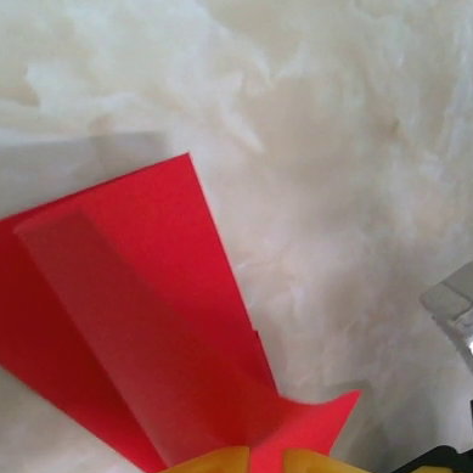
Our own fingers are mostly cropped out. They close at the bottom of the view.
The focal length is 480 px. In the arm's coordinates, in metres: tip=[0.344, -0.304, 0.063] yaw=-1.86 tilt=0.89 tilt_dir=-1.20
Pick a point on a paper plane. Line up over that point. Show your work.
Paper plane: pixel (138, 316)
Where the gripper would land: (160, 434)
Offset right in the image ≈ -0.005 m
Offset up in the image ≈ 0.030 m
Image right, in the arm's axes = (cos(yaw), sin(yaw)) = (cos(-1.86), sin(-1.86)) = (-0.285, -0.958)
Image up, in the arm's axes = (-sin(yaw), cos(yaw)) = (0.958, -0.285)
Move = offset right * image right + offset up * image up = -0.005 * (-0.285, -0.958) + 0.030 * (0.958, -0.285) = (0.030, -0.004) m
Goal = tip + move = (0.344, -0.304) + (0.030, -0.004) = (0.374, -0.308) m
Length of the move = sqrt(0.030^2 + (-0.004)^2) = 0.030 m
Lined up before the move (within 0.02 m)? 0.030 >= 0.02, so no
